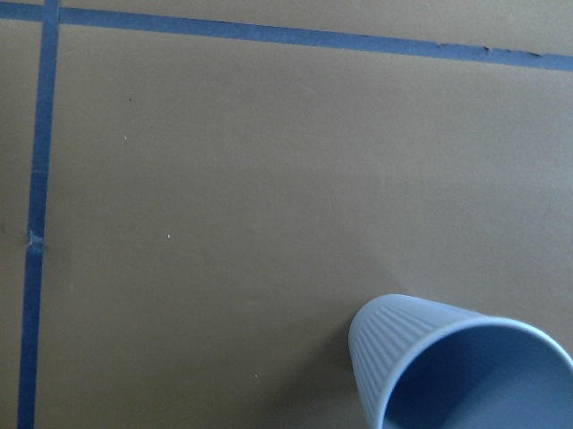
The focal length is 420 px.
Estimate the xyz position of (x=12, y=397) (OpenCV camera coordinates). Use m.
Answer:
(-0.162, 0.107, 0.244)

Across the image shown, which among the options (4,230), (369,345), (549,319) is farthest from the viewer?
(549,319)

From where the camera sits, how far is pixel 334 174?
256mm

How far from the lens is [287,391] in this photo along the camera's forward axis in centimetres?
25.4

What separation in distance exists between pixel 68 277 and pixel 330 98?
19.0 centimetres

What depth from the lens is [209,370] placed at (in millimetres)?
251

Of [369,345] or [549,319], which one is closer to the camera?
[369,345]

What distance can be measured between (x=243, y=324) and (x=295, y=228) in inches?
2.63

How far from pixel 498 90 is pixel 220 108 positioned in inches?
6.85

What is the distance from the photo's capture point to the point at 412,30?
259mm

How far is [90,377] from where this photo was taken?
24.7 centimetres

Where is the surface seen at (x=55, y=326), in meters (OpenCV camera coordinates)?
(-0.136, 0.065, 0.246)

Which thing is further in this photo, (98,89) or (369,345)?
(98,89)

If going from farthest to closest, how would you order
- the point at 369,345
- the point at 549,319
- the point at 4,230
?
the point at 549,319 > the point at 4,230 > the point at 369,345

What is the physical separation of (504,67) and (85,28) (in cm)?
25.8

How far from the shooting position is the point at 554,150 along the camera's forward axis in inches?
10.41

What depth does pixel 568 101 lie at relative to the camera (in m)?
0.265

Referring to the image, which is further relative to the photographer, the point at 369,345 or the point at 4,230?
the point at 4,230

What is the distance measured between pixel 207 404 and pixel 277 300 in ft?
0.246

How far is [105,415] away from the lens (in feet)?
0.812

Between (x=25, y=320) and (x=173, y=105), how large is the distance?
6.07 inches

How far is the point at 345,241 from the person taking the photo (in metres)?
0.256

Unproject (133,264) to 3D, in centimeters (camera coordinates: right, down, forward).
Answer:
(-9.1, 2.8, 24.8)
